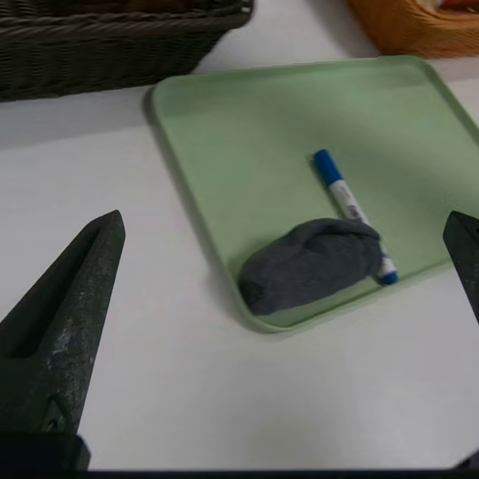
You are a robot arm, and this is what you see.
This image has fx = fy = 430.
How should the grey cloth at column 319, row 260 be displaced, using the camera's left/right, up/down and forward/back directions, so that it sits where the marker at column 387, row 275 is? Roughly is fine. 7 cm right, 2 cm down, 5 cm forward
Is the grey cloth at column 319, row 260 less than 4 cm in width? nope
